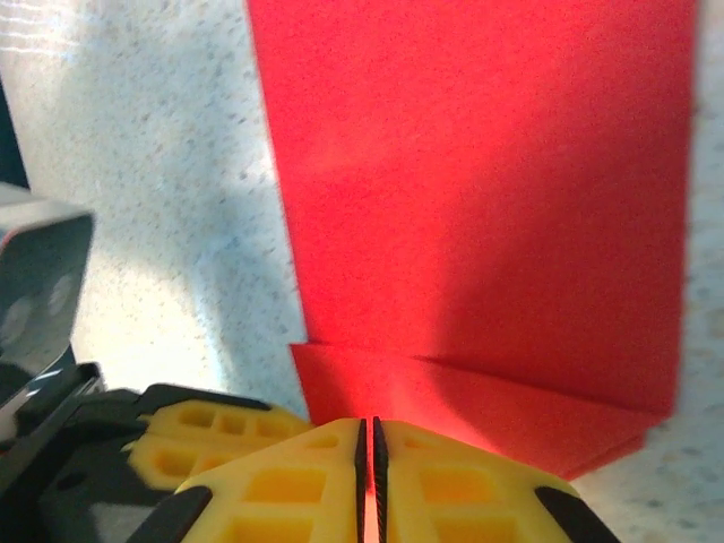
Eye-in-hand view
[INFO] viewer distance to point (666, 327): 0.066 m
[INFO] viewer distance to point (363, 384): 0.124 m
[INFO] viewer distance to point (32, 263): 0.095 m
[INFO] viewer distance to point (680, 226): 0.062 m
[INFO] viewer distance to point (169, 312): 0.241 m
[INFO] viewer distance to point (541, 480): 0.063 m
